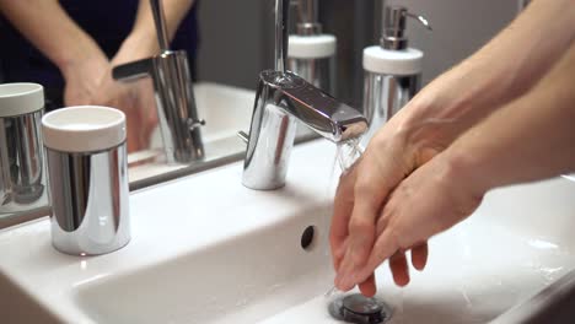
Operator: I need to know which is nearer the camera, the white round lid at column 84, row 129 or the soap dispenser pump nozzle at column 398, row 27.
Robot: The white round lid.
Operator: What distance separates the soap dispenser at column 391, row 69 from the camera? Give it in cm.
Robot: 110.8 centimetres.
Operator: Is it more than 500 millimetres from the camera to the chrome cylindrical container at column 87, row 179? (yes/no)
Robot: Yes.
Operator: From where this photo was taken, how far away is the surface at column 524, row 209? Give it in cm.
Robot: 104.9 centimetres.
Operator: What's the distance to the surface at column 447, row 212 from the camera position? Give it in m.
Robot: 0.791 metres.
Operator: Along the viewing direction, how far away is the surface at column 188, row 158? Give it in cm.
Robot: 106.5 centimetres.
